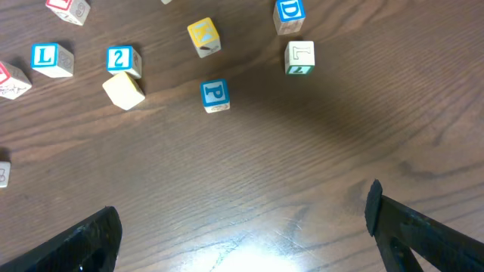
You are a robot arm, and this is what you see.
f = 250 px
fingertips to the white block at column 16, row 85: 0.352 m
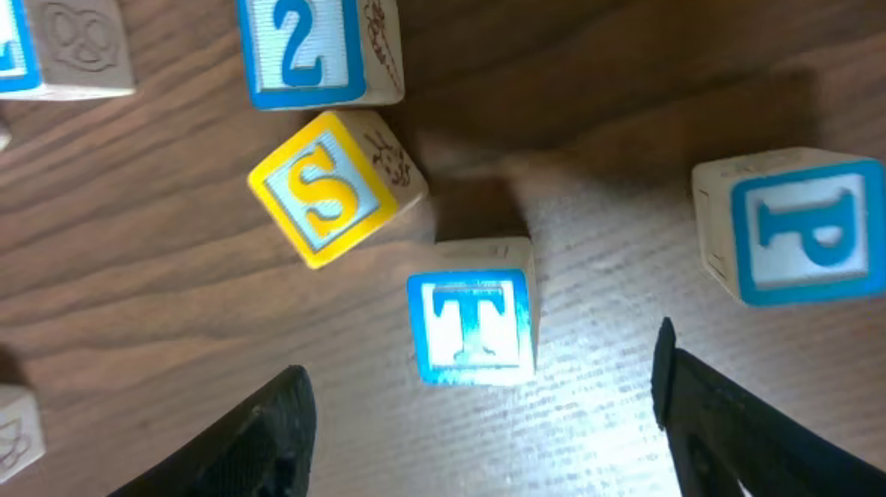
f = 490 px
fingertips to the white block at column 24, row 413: 0.201 m
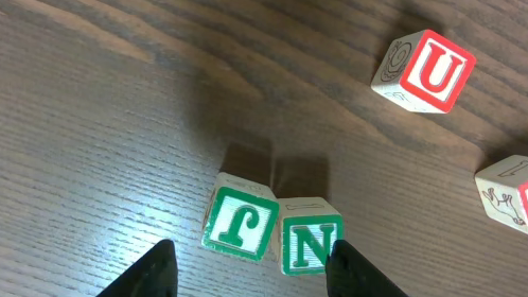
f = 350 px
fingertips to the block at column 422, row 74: 0.123 m
